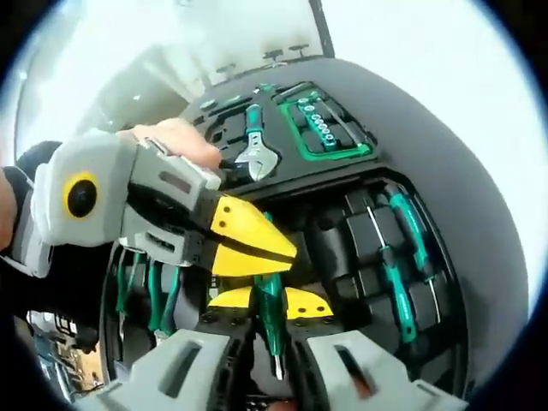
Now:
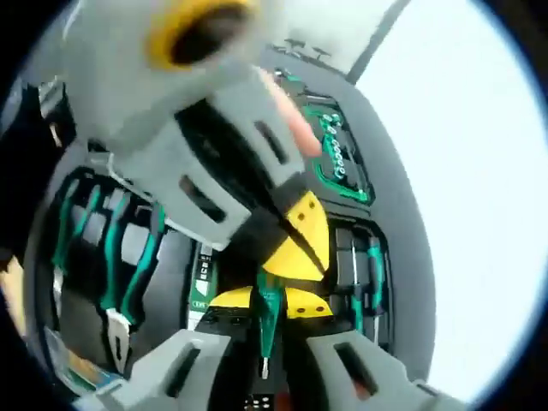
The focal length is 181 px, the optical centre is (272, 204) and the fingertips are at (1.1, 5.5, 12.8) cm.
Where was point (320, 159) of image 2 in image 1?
[304, 140]
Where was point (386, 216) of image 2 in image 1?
[399, 153]
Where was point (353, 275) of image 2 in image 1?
[377, 238]
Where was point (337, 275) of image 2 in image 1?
[355, 245]
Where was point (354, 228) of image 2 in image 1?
[366, 185]
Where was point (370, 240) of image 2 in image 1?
[387, 188]
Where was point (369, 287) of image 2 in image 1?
[406, 245]
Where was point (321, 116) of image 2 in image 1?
[298, 103]
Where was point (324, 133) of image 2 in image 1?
[304, 115]
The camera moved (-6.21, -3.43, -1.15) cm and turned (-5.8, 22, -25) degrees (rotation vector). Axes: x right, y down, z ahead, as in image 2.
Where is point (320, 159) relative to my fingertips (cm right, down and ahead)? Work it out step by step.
Same point in image 1: (304, 140)
Lens distortion: small
With the camera's turn undone = (304, 140) rotated by (5.8, -22, 25) degrees = (265, 126)
Shift in x = 265 - 320 = -55 px
Pixels from centre = 265 - 272 = -7 px
Depth = (focal length * move right - pixels from centre * move ahead) / shift = (181 * (-6.21) - (-7) * (-1.15)) / (-55) = (-1124.01 - 8.05) / (-55) = -1132.06 / (-55) = 20.6 cm
Right of the camera ≈ 5.7 cm
Down from the camera ≈ -5.4 cm
From the fingertips = (right, down, depth) - fingertips = (5.7, -5.4, 20.6) - (1.1, 5.5, 12.8) = (4.6, -10.9, 7.8) cm
Between the fingers? no
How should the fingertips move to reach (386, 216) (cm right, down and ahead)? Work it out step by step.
Same point in image 1: (399, 153)
Lens distortion: too large to triangulate
Depth by eye ≈ 20.8 cm
Right of the camera ≈ 15.3 cm
Down from the camera ≈ 1.5 cm
From the fingertips = (right, down, depth) - fingertips = (15.3, 1.5, 20.8) - (1.1, 5.5, 12.8) = (14.2, -4.0, 8.0) cm
Between the fingers? no
